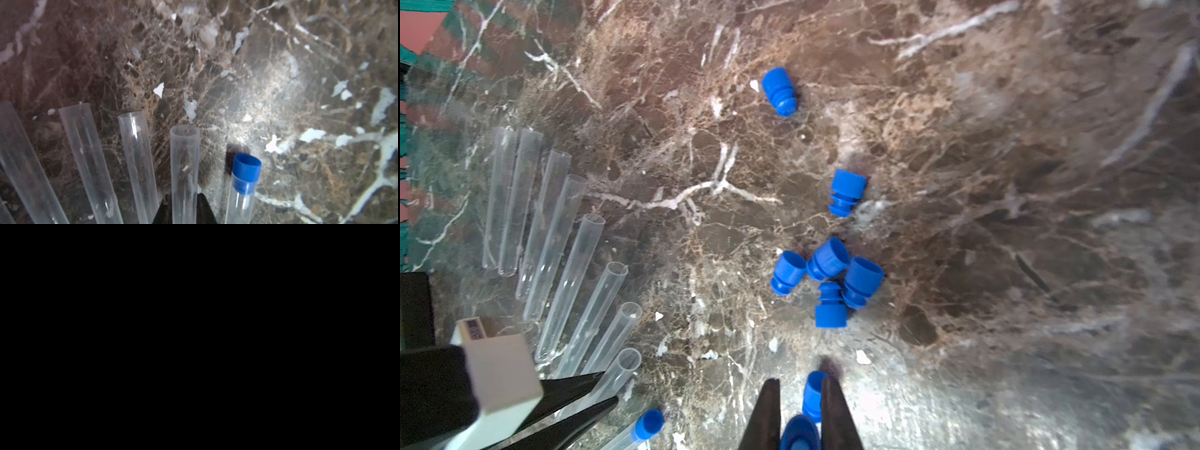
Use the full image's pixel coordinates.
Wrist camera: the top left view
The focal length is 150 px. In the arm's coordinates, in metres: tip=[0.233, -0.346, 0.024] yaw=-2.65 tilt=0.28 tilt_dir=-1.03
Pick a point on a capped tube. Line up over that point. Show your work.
Capped tube: pixel (237, 217)
Where the gripper would land: (182, 200)
Error right in the image ≈ 0.039 m
Error up in the image ≈ -0.019 m
Image right, in the arm's axes = (cos(yaw), sin(yaw)) = (cos(-2.65), sin(-2.65)) = (-0.882, -0.472)
Image up, in the arm's axes = (-sin(yaw), cos(yaw)) = (0.472, -0.882)
Move = error right × image right + error up × image up = 0.039 × (-0.882, -0.472) + (-0.019) × (0.472, -0.882) = (-0.043, -0.002) m
Goal = tip + move = (0.233, -0.346) + (-0.043, -0.002) = (0.190, -0.348) m
Length of the move = √((-0.043)² + (-0.002)²) = 0.043 m
Lined up already (within 0.02 m)? 0.043 ≥ 0.02, so no
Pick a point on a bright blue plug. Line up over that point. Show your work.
Bright blue plug: pixel (246, 171)
Where the gripper would land: (182, 200)
Error right in the image ≈ 0.036 m
Error up in the image ≈ 0.023 m
Image right, in the arm's axes = (cos(yaw), sin(yaw)) = (cos(-2.65), sin(-2.65)) = (-0.882, -0.472)
Image up, in the arm's axes = (-sin(yaw), cos(yaw)) = (0.472, -0.882)
Move = error right × image right + error up × image up = 0.036 × (-0.882, -0.472) + 0.023 × (0.472, -0.882) = (-0.021, -0.037) m
Goal = tip + move = (0.233, -0.346) + (-0.021, -0.037) = (0.212, -0.383) m
Length of the move = √((-0.021)² + (-0.037)²) = 0.043 m
Lined up already (within 0.02 m)? 0.043 ≥ 0.02, so no
